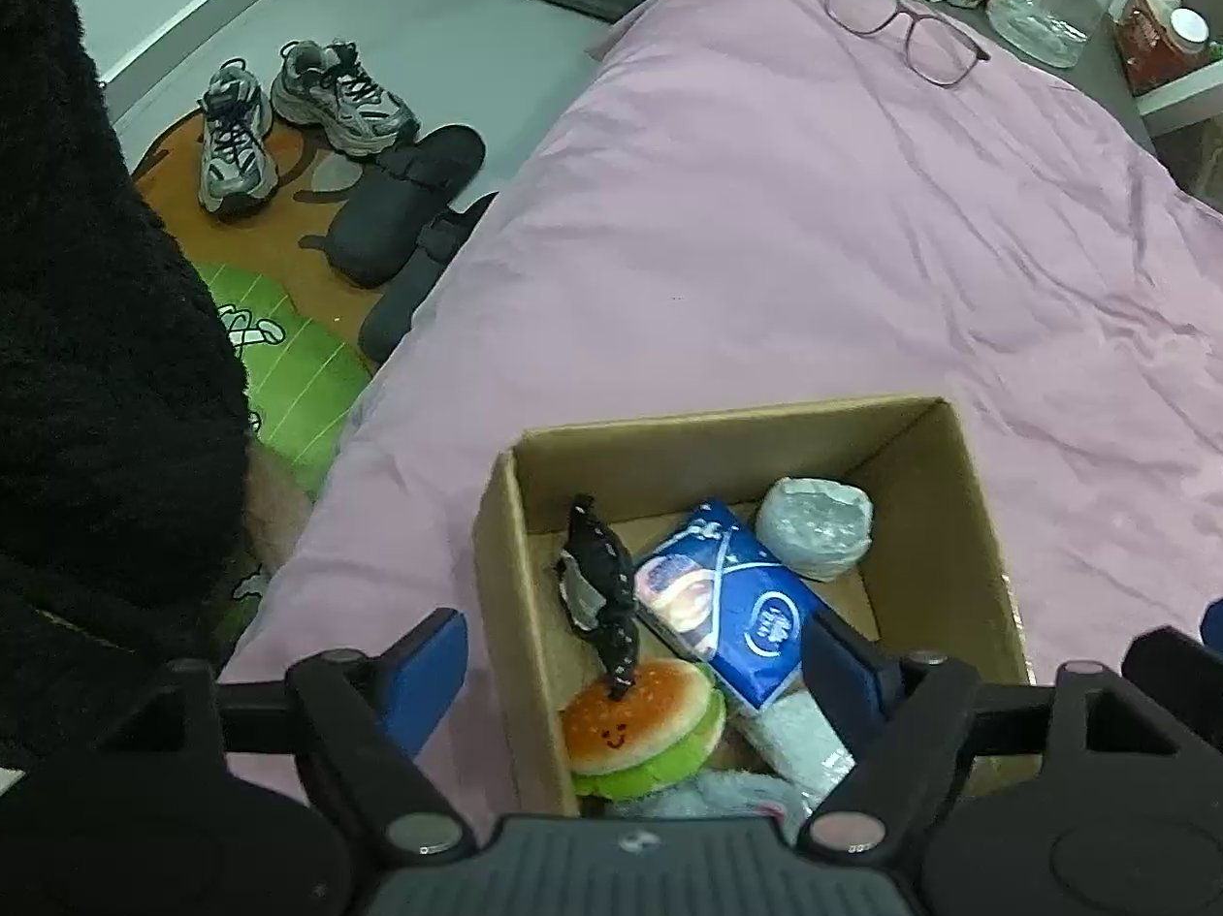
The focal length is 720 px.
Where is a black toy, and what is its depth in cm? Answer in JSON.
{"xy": [601, 580], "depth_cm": 23.6}
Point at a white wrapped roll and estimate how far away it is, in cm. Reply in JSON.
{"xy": [815, 526], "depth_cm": 26.3}
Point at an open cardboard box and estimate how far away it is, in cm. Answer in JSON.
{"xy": [965, 483], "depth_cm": 23.0}
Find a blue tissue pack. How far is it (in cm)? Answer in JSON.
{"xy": [732, 609], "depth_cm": 26.2}
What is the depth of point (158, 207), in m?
0.825
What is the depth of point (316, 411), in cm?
76.4
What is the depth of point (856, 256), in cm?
38.1
